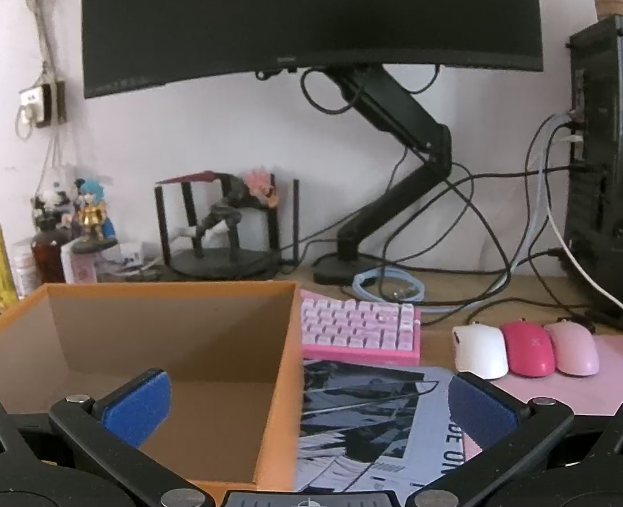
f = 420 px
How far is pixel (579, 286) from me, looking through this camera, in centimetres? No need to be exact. 61 cm or so.
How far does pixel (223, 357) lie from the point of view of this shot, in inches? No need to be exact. Around 17 in.
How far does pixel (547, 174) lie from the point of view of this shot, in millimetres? It's about 638 mm away.
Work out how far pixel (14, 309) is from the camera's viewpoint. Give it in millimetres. Maybe 358 mm.
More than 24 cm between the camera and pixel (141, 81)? Yes
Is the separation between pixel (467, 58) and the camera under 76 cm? Yes
